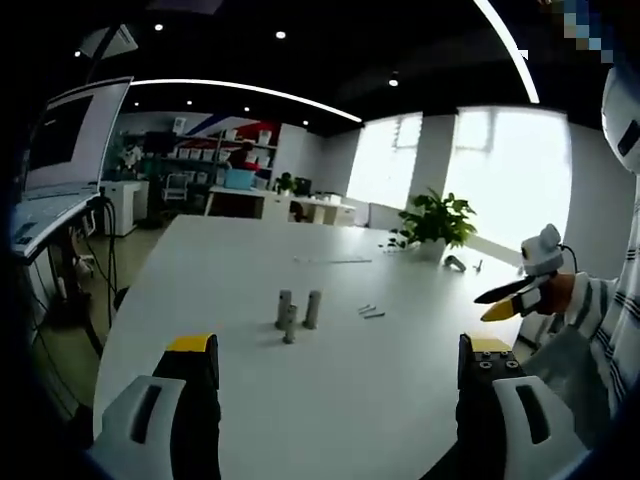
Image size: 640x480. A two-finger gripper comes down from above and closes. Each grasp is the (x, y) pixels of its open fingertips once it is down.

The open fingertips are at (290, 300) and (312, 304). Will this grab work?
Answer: No

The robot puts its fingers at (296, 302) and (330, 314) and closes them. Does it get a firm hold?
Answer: Yes

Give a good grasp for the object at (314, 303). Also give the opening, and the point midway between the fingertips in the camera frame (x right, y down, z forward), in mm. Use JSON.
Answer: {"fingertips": [[301, 308], [323, 310]], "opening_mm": 36, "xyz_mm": [-36, 106, 331]}

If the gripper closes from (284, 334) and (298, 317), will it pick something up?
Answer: Yes

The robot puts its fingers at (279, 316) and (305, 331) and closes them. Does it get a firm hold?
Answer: Yes

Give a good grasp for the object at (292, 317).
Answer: [[280, 335], [299, 316]]

